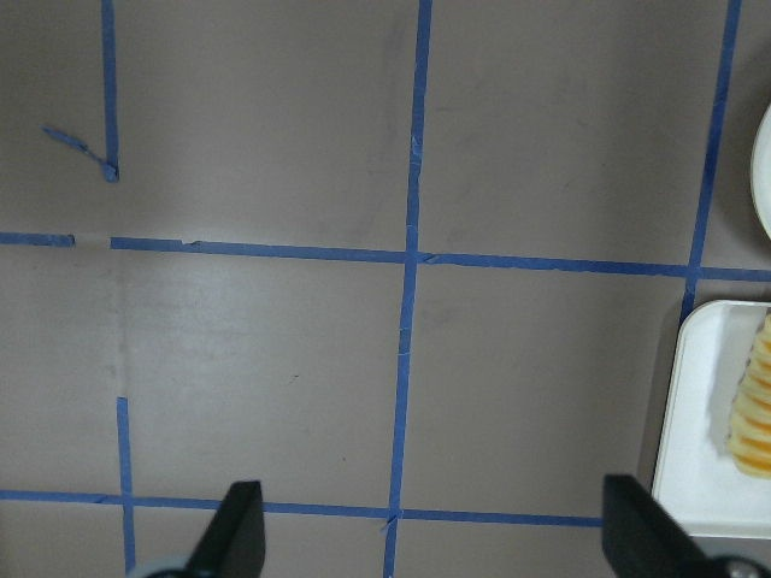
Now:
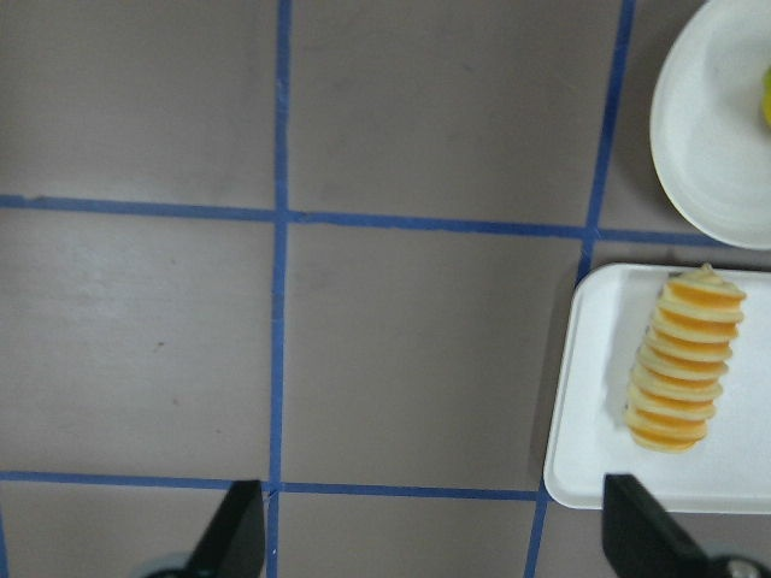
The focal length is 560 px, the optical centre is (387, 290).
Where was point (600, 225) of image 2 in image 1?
[703, 264]
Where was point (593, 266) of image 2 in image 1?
[697, 302]
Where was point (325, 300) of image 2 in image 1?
[448, 334]
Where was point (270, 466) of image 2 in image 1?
[390, 493]
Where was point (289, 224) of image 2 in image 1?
[418, 265]
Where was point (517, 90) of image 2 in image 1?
[627, 144]
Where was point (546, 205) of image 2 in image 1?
[653, 245]
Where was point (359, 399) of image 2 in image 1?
[475, 428]
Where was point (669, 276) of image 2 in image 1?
[767, 311]
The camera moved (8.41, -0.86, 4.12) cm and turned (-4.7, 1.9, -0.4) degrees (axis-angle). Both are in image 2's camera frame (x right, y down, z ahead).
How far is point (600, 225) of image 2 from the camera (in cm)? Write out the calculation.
In image 1: (703, 264)
Lens distortion: small
Without the rotation = (703, 264) rotated by (4.7, -1.9, 0.4) degrees = (681, 221)
Parallax in x = 681 - 600 = 81 px
Pixels from centre = 681 - 387 = 294 px
Depth = (focal length · move right - pixels from centre · move ahead) / parallax = (560 · 8.41 - 294 · 4.12) / 81 = (4709.6 - 1211.28) / 81 = 3498.32 / 81 = 43.2 cm
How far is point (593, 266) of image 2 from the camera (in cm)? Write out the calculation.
In image 1: (697, 302)
Lens distortion: small
Without the rotation = (697, 302) rotated by (4.7, -1.9, 0.4) degrees = (674, 258)
Parallax in x = 674 - 593 = 81 px
Pixels from centre = 674 - 387 = 287 px
Depth = (focal length · move right - pixels from centre · move ahead) / parallax = (560 · 8.41 - 287 · 4.12) / 81 = (4709.6 - 1182.44) / 81 = 3527.16 / 81 = 43.5 cm
